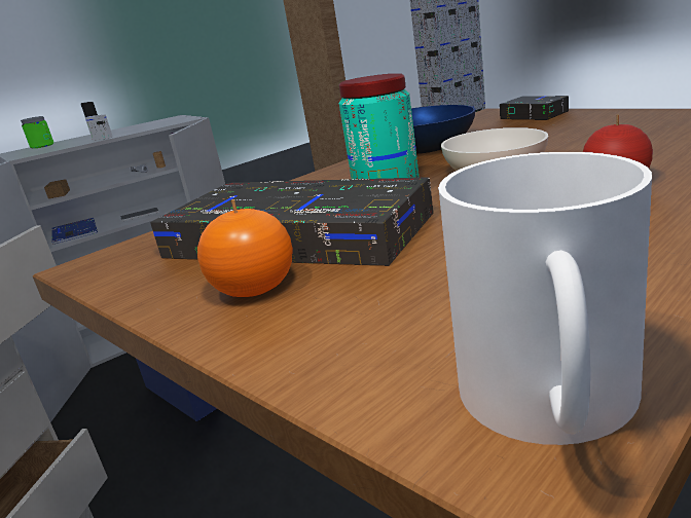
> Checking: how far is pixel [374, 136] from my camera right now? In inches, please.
22.8 inches from the camera.
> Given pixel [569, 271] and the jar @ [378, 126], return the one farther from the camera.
The jar @ [378, 126] sits farther back.
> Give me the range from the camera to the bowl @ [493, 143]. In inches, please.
Around 27.3 inches.
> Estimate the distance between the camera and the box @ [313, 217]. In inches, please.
19.2 inches from the camera.
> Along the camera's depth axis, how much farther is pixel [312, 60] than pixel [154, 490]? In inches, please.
Around 40.3 inches deeper.
